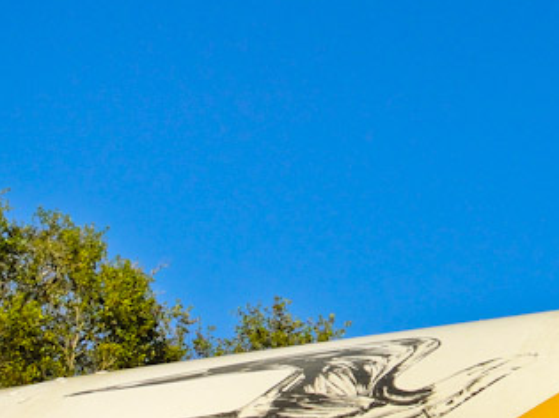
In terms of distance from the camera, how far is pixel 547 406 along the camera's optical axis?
2.04 metres

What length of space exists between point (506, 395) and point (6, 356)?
767 inches

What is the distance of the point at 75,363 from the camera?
20293mm

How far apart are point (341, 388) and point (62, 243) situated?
2124 centimetres

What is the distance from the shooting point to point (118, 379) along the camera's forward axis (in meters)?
3.64

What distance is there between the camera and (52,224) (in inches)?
935

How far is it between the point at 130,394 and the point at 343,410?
1.15 meters

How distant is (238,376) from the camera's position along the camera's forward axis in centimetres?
304

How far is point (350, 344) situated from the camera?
315 centimetres

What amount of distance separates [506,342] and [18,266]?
2249cm

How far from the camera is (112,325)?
20.9 metres

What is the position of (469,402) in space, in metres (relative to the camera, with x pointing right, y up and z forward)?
(0.61, -0.63, 2.23)

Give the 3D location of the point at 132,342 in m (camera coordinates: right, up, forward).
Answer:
(-3.88, -3.69, 20.59)

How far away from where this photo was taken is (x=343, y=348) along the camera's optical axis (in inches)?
121

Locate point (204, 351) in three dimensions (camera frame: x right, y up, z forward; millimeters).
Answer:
(-2148, -4417, 22701)

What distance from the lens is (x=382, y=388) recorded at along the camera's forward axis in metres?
2.52

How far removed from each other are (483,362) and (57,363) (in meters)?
18.7
